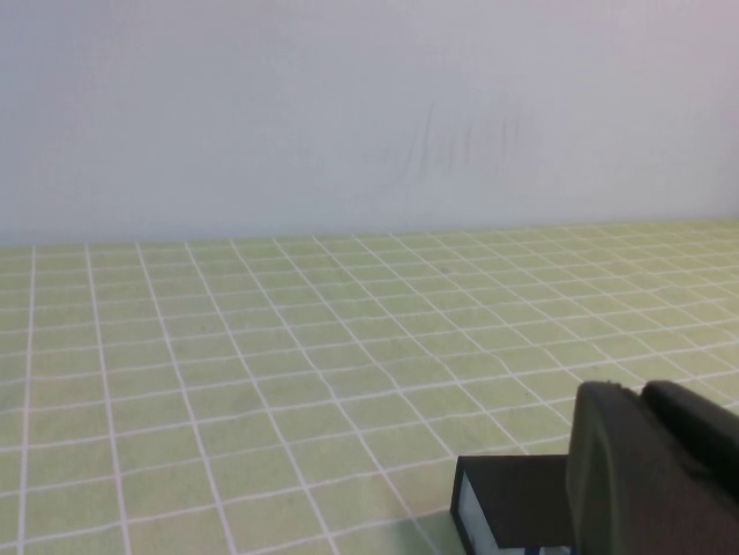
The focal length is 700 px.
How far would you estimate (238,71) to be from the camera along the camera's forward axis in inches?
28.01

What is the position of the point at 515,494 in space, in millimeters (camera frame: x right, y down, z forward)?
(71, 98, 331)

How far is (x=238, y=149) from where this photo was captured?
74.8 cm

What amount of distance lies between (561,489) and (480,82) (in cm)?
59.1

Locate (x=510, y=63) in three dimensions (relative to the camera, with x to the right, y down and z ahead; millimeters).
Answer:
(171, -263, 824)

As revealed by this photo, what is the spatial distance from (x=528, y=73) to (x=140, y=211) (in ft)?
1.563

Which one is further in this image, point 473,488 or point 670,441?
point 473,488

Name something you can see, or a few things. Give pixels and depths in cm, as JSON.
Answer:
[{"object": "pale wall", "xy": [370, 104], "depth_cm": 78.2}]

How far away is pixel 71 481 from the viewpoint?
0.387m

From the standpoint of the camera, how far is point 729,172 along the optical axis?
1.026 metres

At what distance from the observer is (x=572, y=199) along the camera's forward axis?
37.32 inches

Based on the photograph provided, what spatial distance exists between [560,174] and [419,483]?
620 mm

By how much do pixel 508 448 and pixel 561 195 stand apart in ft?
1.854

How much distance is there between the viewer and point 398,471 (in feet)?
1.367

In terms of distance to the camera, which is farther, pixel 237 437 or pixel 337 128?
pixel 337 128

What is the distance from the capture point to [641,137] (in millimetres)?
941

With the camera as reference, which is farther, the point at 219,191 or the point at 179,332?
the point at 219,191

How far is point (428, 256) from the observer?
2.618 ft
